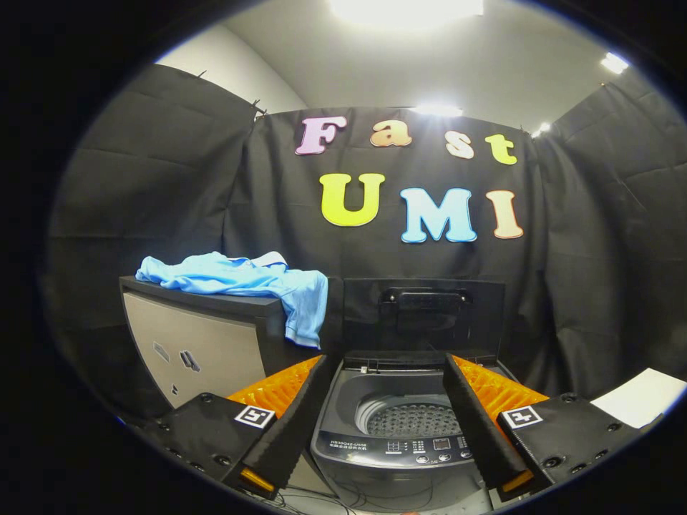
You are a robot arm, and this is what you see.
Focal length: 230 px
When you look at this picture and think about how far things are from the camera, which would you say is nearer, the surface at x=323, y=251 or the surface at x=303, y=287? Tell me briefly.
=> The surface at x=303, y=287, by the look of it.
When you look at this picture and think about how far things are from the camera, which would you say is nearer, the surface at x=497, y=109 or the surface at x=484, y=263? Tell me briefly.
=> The surface at x=484, y=263, by the look of it.
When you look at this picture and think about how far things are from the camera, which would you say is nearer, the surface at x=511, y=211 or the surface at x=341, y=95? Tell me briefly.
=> The surface at x=511, y=211, by the look of it.
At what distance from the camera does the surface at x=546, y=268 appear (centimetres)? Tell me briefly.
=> 82 cm or so.
